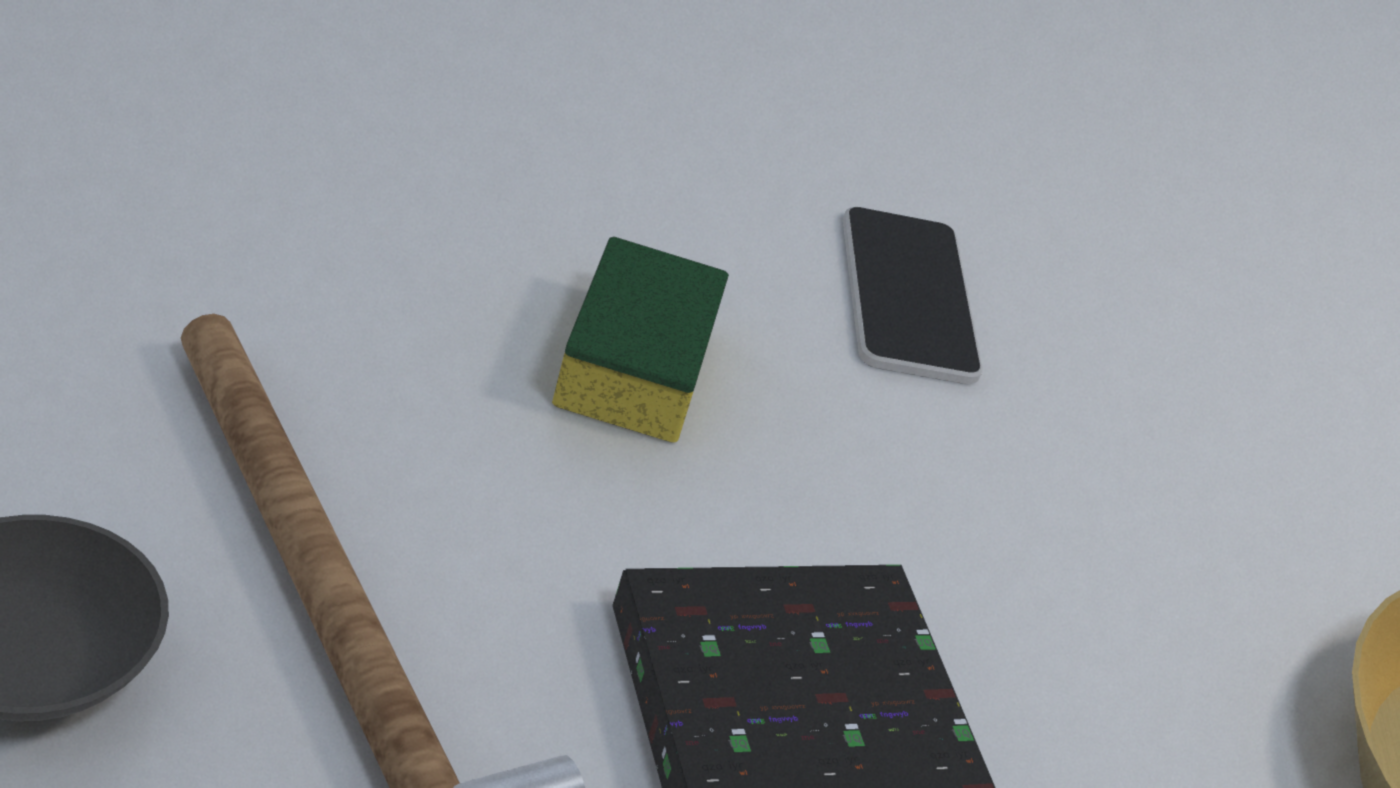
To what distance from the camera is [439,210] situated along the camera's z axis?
1.054m

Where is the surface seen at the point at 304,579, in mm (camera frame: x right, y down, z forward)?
(-165, 78, 804)

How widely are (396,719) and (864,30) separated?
72.4 centimetres

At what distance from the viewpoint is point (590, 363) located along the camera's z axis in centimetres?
93.2

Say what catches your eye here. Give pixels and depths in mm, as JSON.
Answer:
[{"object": "sponge", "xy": [640, 339], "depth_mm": 945}]

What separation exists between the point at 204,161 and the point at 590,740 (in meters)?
0.421

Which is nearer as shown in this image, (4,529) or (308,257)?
(4,529)

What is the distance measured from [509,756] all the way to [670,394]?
0.718ft

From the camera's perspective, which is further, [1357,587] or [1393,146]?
[1393,146]

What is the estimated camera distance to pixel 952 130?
4.104 feet

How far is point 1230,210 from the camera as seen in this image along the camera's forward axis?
125.8 cm

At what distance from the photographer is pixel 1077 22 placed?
141.2 cm

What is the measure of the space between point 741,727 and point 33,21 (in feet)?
2.004

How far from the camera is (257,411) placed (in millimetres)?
864

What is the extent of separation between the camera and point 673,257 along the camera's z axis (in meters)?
1.003

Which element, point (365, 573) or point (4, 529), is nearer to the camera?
point (4, 529)

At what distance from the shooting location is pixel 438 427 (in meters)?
0.922

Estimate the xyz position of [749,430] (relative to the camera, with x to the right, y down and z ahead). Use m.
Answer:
(0.025, 0.019, 0.975)
